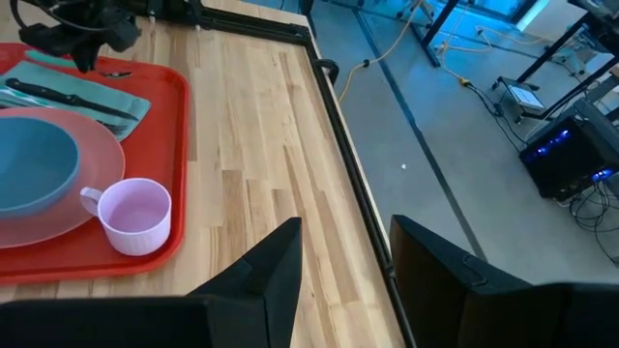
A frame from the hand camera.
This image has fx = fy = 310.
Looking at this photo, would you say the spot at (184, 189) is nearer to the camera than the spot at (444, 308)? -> no
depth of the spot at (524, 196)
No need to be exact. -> approximately 2502 mm
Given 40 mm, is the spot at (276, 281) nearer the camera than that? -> no
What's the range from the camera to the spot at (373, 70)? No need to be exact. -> approximately 2874 mm
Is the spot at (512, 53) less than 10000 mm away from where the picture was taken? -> yes
